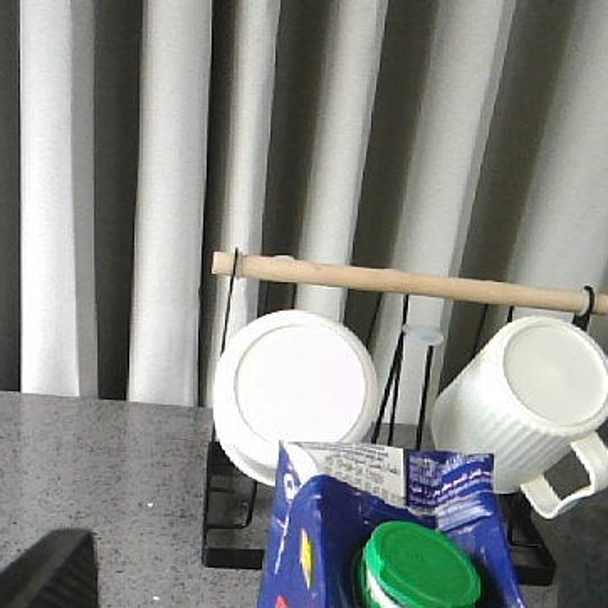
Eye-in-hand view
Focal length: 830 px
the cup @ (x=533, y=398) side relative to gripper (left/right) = Right
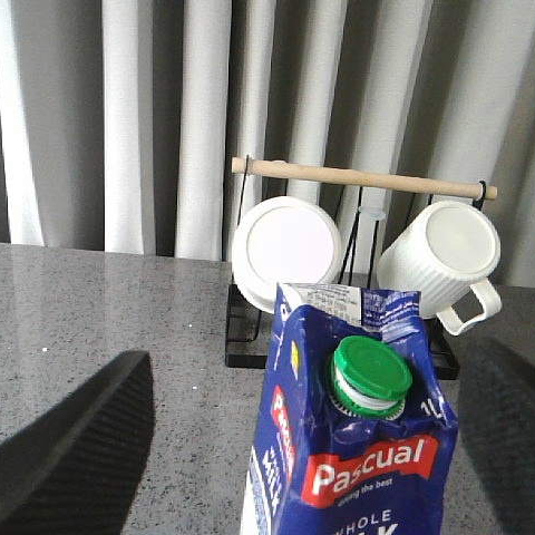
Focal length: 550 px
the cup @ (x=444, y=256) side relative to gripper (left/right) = Right
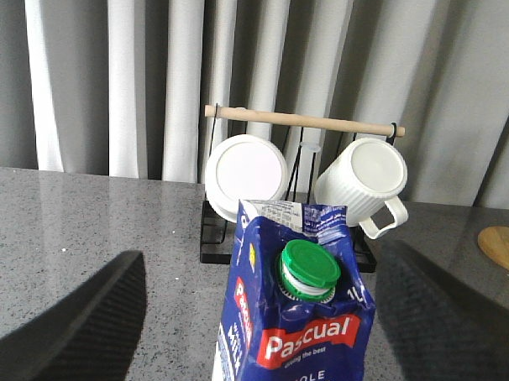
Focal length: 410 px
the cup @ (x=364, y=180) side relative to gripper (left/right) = Right
